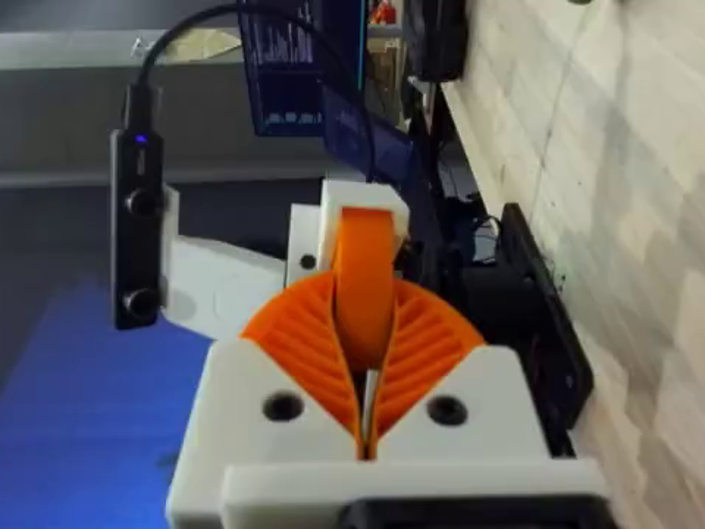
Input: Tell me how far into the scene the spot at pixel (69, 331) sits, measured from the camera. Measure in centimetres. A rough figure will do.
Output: 229 cm.
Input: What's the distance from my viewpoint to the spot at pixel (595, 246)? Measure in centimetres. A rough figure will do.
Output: 34 cm.
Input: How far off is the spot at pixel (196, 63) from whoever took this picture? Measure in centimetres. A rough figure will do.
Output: 244 cm.
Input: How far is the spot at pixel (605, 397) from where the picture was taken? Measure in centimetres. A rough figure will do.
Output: 34 cm.
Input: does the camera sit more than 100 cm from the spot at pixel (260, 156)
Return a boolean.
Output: True
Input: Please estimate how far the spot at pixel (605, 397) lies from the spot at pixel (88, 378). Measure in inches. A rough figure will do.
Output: 88 in.
